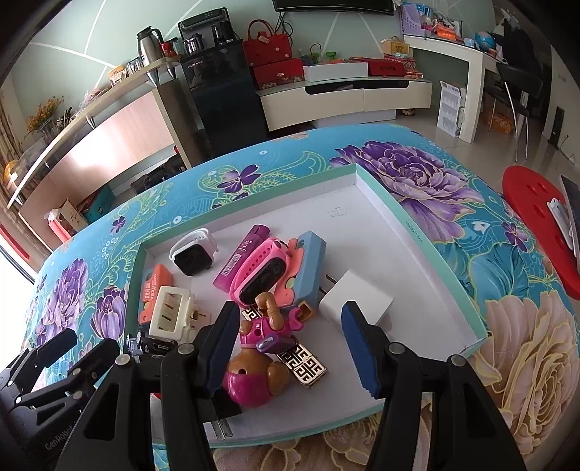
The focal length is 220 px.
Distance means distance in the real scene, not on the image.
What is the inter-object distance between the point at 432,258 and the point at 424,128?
1.635 metres

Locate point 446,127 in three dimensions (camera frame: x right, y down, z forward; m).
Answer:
(1.147, -0.892, 1.138)

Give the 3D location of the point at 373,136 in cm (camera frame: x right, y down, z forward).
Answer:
(14.6, -19.7, 33.1)

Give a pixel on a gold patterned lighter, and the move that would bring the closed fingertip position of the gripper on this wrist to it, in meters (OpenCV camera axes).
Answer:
(304, 366), offset (0.010, 0.044, 0.008)

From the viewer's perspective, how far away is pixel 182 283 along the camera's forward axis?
0.728ft

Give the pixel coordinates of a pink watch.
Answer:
[261, 272]

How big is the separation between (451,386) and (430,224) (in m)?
0.198

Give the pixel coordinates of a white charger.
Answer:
(357, 298)

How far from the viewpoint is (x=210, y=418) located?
0.104m

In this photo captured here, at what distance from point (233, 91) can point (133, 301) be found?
1.138 metres

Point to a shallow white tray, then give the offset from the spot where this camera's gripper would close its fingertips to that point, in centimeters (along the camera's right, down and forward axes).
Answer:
(409,232), offset (11.2, -5.3, 5.6)

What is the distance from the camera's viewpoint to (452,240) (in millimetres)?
184

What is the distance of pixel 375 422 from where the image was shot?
0.372 feet

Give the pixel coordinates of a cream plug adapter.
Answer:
(170,315)

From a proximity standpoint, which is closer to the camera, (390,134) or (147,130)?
(390,134)

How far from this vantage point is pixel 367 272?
0.618 ft

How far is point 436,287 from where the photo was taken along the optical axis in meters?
0.160

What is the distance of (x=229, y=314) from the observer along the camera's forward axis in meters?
0.096

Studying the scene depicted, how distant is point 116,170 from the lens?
1.118 metres

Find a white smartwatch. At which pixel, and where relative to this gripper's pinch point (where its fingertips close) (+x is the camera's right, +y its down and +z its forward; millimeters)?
(191,253), offset (-99, -32, 80)

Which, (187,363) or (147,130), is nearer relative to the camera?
(187,363)

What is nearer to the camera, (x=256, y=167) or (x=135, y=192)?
(x=256, y=167)

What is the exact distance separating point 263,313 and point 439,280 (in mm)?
146
